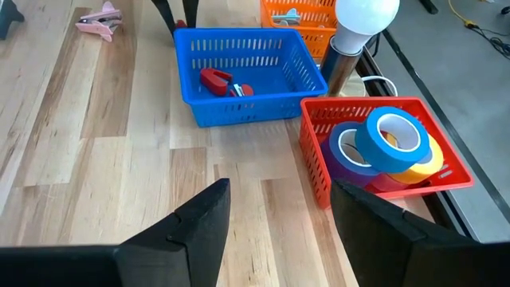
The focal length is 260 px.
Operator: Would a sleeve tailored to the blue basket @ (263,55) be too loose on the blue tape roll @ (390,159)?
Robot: Yes.
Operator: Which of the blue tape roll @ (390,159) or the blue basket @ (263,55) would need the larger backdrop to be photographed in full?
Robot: The blue basket.
